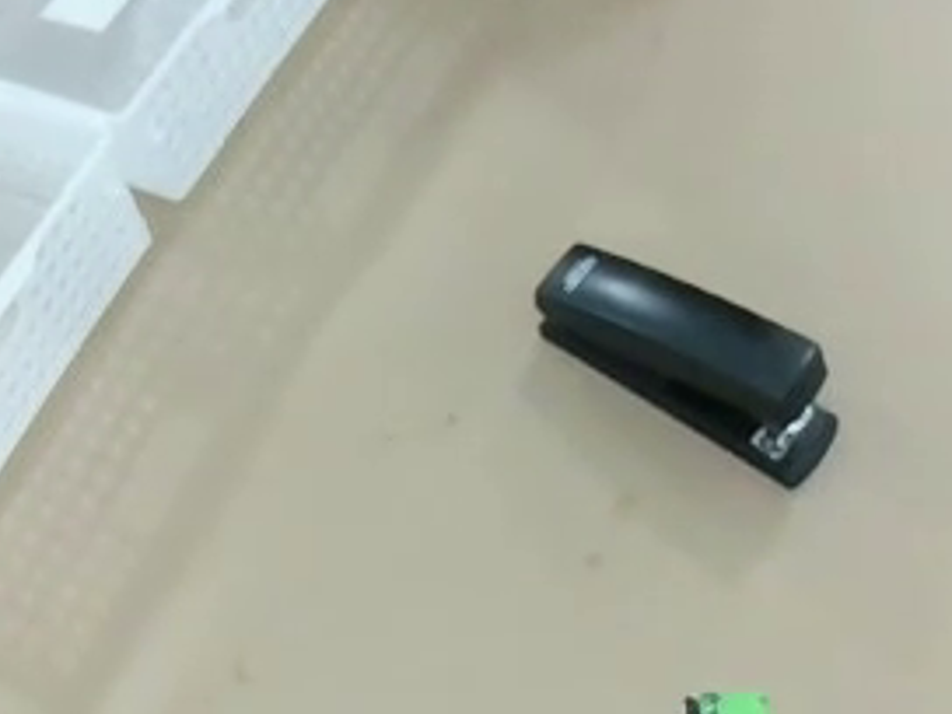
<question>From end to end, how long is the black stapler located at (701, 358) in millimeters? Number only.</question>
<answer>117</answer>
